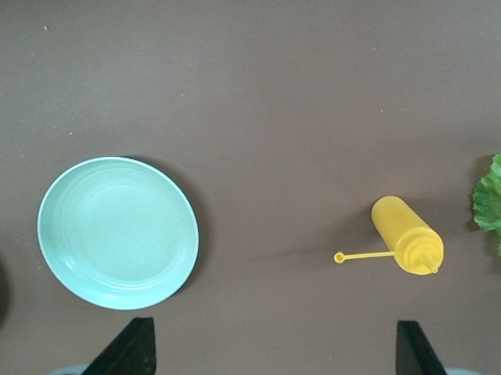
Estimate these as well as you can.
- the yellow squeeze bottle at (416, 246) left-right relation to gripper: right
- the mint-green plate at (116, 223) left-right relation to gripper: left
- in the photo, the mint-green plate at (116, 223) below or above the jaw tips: above
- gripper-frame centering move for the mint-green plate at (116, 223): 22.9 centimeters to the left, 3.8 centimeters down
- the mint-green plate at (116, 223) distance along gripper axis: 36.1 centimeters
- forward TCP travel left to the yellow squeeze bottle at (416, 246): 21.8 centimeters
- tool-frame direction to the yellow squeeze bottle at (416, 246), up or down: down
